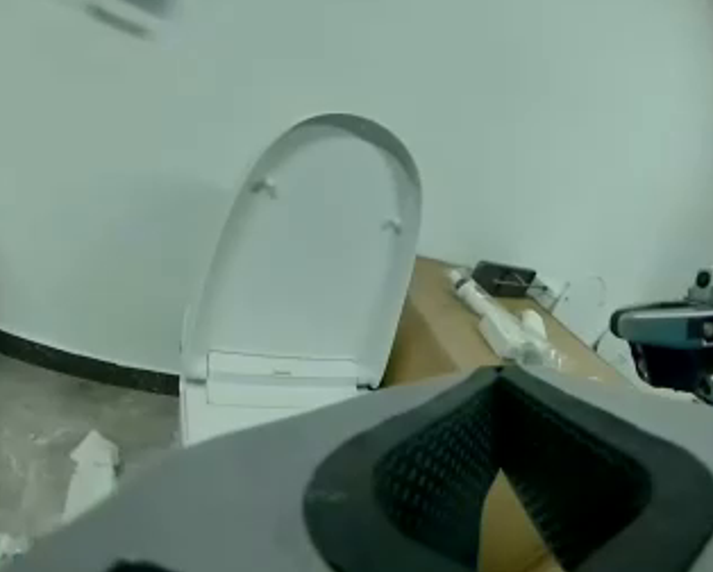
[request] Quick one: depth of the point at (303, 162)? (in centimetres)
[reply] 59.5
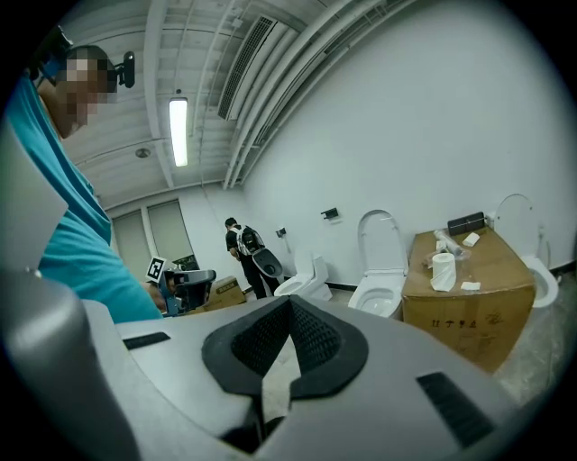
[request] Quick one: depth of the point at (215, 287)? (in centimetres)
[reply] 210.1
